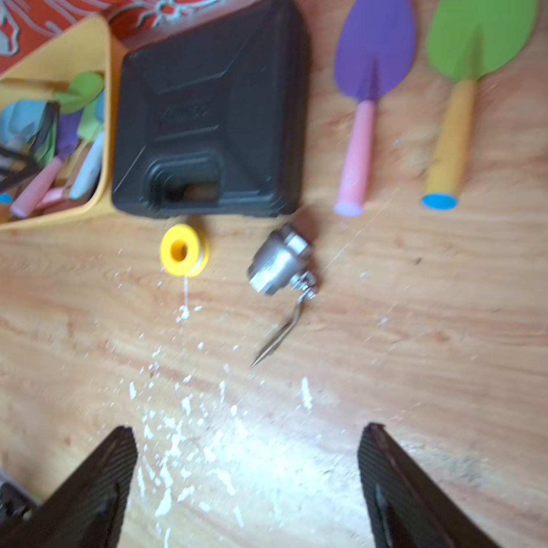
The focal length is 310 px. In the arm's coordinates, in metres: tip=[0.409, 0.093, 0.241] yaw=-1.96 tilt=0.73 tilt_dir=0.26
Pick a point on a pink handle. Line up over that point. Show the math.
Pink handle: at (359, 156)
Going straight down, the gripper lands at: (362, 347)
Error right in the picture ≈ 0.007 m
Error up in the picture ≈ 0.162 m
Picture right, in the arm's axes = (cos(yaw), sin(yaw)) = (cos(-1.96), sin(-1.96)) = (-0.379, -0.925)
Picture up, in the arm's axes = (-sin(yaw), cos(yaw)) = (0.925, -0.379)
Move = error right × picture right + error up × picture up = 0.007 × (-0.379, -0.925) + 0.162 × (0.925, -0.379) = (0.147, -0.068) m
New position = tip + move = (0.409, 0.093) + (0.147, -0.068) = (0.556, 0.025) m
Distance to move = √(0.147² + (-0.068)²) = 0.162 m
Already lined up (within 0.02 m)? 0.162 ≥ 0.02, so no
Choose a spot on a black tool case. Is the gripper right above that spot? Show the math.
Black tool case: at (213, 86)
Going straight down, the gripper lands at: (362, 347)
Error right in the picture ≈ -0.127 m
Error up in the picture ≈ 0.244 m
Picture right, in the arm's axes = (cos(yaw), sin(yaw)) = (cos(-1.96), sin(-1.96)) = (-0.379, -0.925)
Picture up, in the arm's axes = (-sin(yaw), cos(yaw)) = (0.925, -0.379)
Move = error right × picture right + error up × picture up = -0.127 × (-0.379, -0.925) + 0.244 × (0.925, -0.379) = (0.274, 0.025) m
New position = tip + move = (0.409, 0.093) + (0.274, 0.025) = (0.683, 0.118) m
Distance to move = √(0.274² + 0.025²) = 0.275 m
Lined up (within 0.02 m)? 0.275 ≥ 0.02, so no
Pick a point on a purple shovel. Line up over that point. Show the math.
Purple shovel: at (377, 39)
Going straight down, the gripper lands at: (362, 347)
Error right in the picture ≈ 0.024 m
Error up in the picture ≈ 0.276 m
Picture right, in the arm's axes = (cos(yaw), sin(yaw)) = (cos(-1.96), sin(-1.96)) = (-0.379, -0.925)
Picture up, in the arm's axes = (-sin(yaw), cos(yaw)) = (0.925, -0.379)
Move = error right × picture right + error up × picture up = 0.024 × (-0.379, -0.925) + 0.276 × (0.925, -0.379) = (0.246, -0.127) m
New position = tip + move = (0.409, 0.093) + (0.246, -0.127) = (0.655, -0.034) m
Distance to move = √(0.246² + (-0.127)²) = 0.277 m
Already lined up (within 0.02 m)? 0.277 ≥ 0.02, so no
